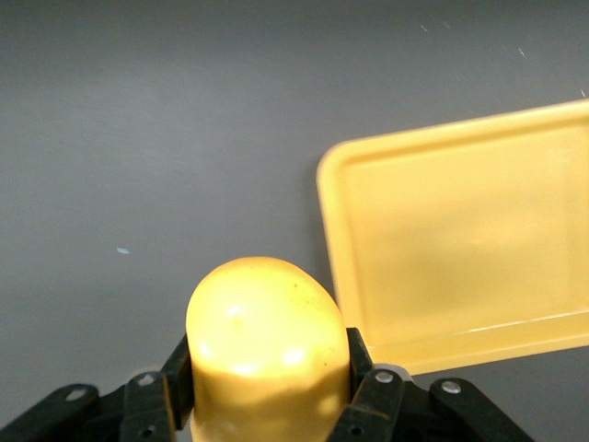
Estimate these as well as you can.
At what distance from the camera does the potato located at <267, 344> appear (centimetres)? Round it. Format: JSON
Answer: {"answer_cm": 12}
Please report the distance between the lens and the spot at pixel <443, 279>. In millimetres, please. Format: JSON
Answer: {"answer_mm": 403}
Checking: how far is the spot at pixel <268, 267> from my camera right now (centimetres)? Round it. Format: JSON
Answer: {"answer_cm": 14}
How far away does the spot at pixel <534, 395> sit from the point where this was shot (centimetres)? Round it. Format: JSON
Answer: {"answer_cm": 43}
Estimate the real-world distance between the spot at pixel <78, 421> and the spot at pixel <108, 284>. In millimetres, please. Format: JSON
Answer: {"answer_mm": 336}
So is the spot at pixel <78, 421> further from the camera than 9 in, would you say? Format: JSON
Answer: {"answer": false}
